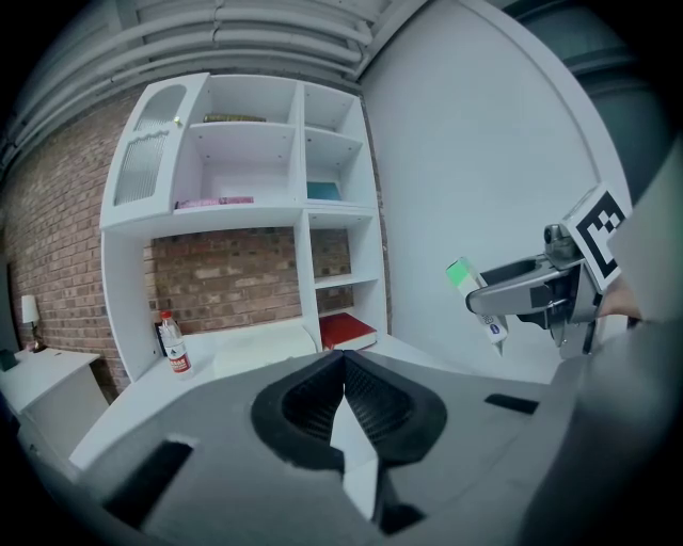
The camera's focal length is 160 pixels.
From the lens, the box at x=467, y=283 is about 5.8 in away.
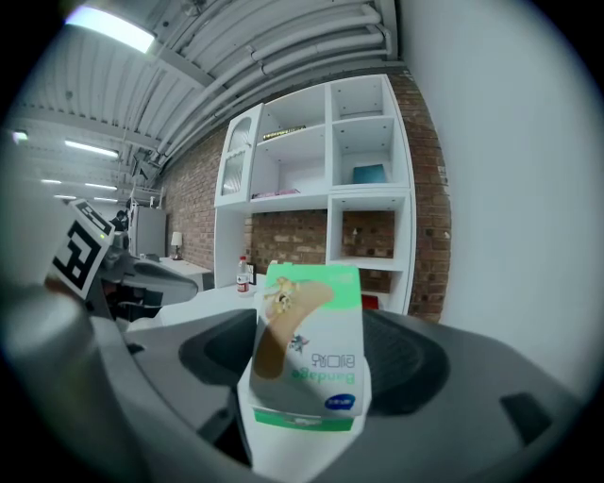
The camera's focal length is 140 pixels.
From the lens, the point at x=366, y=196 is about 17.7 in away.
